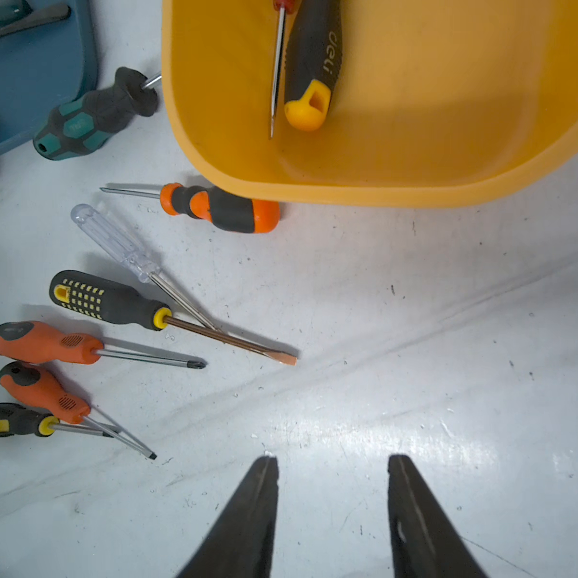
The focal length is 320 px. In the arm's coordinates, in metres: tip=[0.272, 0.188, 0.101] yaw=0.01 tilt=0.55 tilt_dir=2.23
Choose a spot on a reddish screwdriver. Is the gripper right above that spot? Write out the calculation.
Reddish screwdriver: at (234, 213)
Where the gripper would land: (388, 382)
Gap right in the image ≈ -0.080 m
Gap up in the image ≈ 0.085 m
Image right, in the arm's axes = (cos(yaw), sin(yaw)) = (cos(0.01), sin(0.01)) = (1.000, 0.010)
Image up, in the arm's axes = (-sin(yaw), cos(yaw)) = (-0.010, 1.000)
Move = gap right × image right + gap up × image up = -0.080 × (1.000, 0.010) + 0.085 × (-0.010, 1.000) = (-0.081, 0.084) m
New position = tip + move = (0.272, 0.188) + (-0.081, 0.084) = (0.191, 0.272) m
Length of the move = √((-0.081)² + 0.084²) = 0.117 m
Lined up (within 0.02 m)? 0.117 ≥ 0.02, so no
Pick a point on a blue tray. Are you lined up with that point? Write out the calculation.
Blue tray: at (34, 69)
Where the gripper would land: (388, 382)
Gap right in the image ≈ -0.284 m
Gap up in the image ≈ 0.207 m
Image right, in the arm's axes = (cos(yaw), sin(yaw)) = (cos(0.01), sin(0.01)) = (1.000, 0.010)
Image up, in the arm's axes = (-sin(yaw), cos(yaw)) = (-0.010, 1.000)
Move = gap right × image right + gap up × image up = -0.284 × (1.000, 0.010) + 0.207 × (-0.010, 1.000) = (-0.286, 0.204) m
New position = tip + move = (0.272, 0.188) + (-0.286, 0.204) = (-0.014, 0.392) m
Length of the move = √((-0.286)² + 0.204²) = 0.351 m
Lined up (within 0.02 m)? 0.351 ≥ 0.02, so no
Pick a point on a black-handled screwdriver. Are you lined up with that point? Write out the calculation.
Black-handled screwdriver: at (89, 119)
Where the gripper would land: (388, 382)
Gap right in the image ≈ -0.191 m
Gap up in the image ≈ 0.148 m
Image right, in the arm's axes = (cos(yaw), sin(yaw)) = (cos(0.01), sin(0.01)) = (1.000, 0.010)
Image up, in the arm's axes = (-sin(yaw), cos(yaw)) = (-0.010, 1.000)
Move = gap right × image right + gap up × image up = -0.191 × (1.000, 0.010) + 0.148 × (-0.010, 1.000) = (-0.192, 0.146) m
New position = tip + move = (0.272, 0.188) + (-0.192, 0.146) = (0.080, 0.334) m
Length of the move = √((-0.192)² + 0.146²) = 0.241 m
Lined up (within 0.02 m)? 0.241 ≥ 0.02, so no
